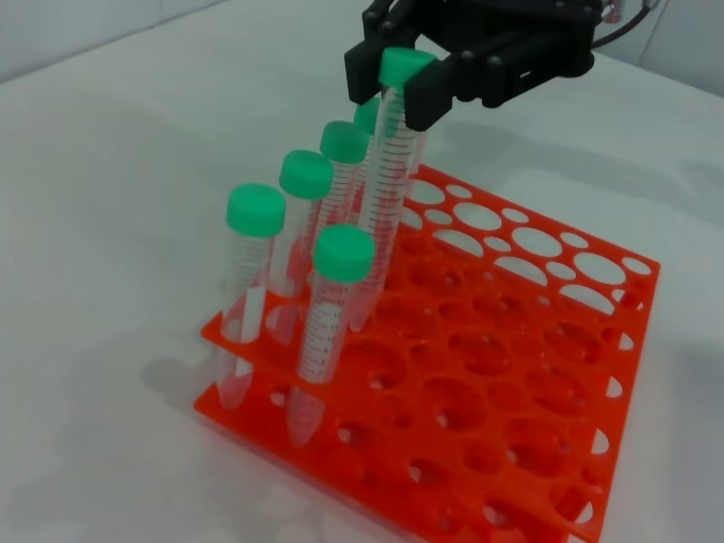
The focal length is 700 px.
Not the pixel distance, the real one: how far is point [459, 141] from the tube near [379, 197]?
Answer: Roughly 30.8cm.
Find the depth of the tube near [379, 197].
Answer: Roughly 30.8cm.
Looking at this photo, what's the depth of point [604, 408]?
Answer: Roughly 32.0cm.
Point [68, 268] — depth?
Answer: Roughly 37.5cm.
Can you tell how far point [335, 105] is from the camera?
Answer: Roughly 59.7cm.
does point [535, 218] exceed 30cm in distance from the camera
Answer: Yes.
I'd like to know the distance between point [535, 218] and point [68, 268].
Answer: Roughly 27.5cm.
